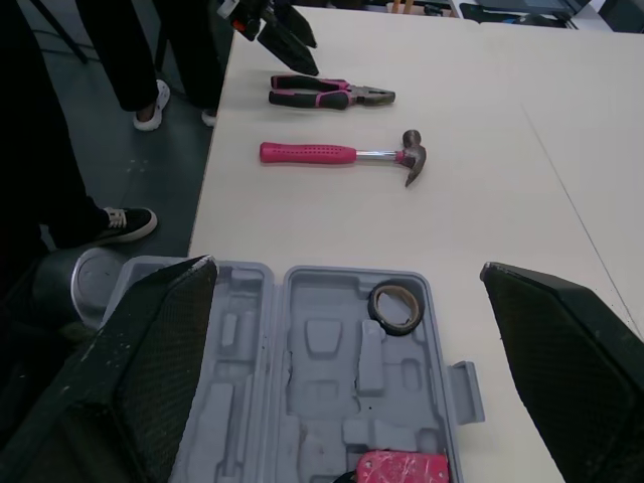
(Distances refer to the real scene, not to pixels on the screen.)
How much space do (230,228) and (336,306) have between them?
4.90 inches

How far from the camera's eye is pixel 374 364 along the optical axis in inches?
11.03

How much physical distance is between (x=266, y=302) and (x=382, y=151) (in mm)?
216

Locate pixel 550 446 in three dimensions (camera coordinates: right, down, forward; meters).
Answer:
(0.044, 0.039, 0.075)

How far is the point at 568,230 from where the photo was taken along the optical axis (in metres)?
0.40

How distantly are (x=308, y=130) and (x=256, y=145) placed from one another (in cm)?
6.4

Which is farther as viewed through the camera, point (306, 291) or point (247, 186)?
point (247, 186)

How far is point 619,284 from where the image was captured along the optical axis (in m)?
0.37

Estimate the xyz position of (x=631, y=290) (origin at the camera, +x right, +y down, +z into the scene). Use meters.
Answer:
(0.293, 0.043, 0.365)

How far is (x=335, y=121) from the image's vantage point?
46.4 cm

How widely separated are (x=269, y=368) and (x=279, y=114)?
0.31 metres

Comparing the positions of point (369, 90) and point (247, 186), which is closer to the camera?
point (247, 186)

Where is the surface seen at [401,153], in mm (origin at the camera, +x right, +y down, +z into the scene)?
(86, -97, 416)

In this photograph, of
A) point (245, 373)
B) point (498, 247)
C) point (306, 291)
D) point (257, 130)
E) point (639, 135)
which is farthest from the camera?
point (639, 135)

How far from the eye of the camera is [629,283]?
0.37m

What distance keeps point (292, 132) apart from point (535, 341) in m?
0.41

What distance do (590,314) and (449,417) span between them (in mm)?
223

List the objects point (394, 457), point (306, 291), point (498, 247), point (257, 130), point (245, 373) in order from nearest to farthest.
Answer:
point (394, 457), point (245, 373), point (306, 291), point (498, 247), point (257, 130)

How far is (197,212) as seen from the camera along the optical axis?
0.37 m

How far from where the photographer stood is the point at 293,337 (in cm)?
29.8

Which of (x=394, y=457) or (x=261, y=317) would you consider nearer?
(x=394, y=457)

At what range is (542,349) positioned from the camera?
76 millimetres

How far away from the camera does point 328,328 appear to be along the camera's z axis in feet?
0.99
